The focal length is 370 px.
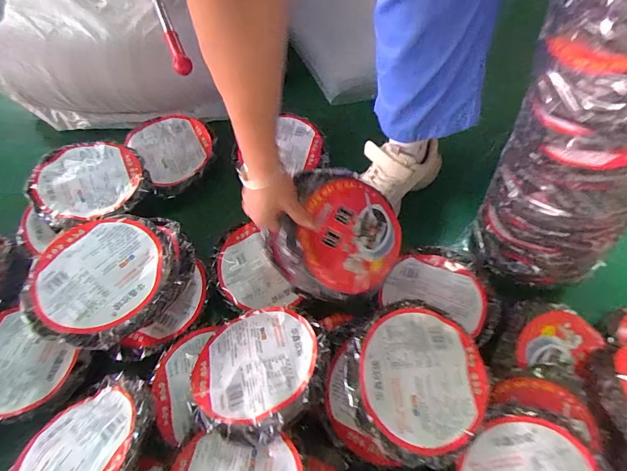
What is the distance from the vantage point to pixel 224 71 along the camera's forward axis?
32.7cm

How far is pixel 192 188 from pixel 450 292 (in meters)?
0.459

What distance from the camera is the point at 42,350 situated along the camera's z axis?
51.8cm

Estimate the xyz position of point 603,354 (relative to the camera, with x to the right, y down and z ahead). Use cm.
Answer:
(39.7, 16.2, 50.9)

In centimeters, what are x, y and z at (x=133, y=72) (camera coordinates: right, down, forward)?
(-33.0, -29.9, 67.9)

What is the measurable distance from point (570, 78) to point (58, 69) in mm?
802

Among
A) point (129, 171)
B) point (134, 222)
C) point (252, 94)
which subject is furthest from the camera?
point (129, 171)

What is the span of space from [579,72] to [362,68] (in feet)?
2.621

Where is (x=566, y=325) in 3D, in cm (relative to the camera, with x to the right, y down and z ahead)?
(35.7, 12.8, 52.4)

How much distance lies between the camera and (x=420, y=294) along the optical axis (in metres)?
0.547

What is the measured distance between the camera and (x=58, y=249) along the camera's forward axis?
48.1 centimetres

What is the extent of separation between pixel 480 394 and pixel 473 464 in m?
0.077

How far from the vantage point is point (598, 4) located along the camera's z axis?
0.995ft

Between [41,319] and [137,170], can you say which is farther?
[137,170]

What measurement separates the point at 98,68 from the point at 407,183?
61.4 centimetres

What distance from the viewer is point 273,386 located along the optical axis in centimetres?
41.2

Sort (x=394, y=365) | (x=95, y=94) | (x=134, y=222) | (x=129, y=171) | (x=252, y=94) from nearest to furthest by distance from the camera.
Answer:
(x=252, y=94) → (x=394, y=365) → (x=134, y=222) → (x=129, y=171) → (x=95, y=94)

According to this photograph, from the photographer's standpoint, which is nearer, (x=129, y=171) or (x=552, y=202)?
(x=552, y=202)

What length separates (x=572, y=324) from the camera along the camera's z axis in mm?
531

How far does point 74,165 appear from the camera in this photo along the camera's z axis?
0.611 m

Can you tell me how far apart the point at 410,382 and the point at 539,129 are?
0.319 metres

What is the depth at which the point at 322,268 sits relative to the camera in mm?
458

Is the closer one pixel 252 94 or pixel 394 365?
pixel 252 94
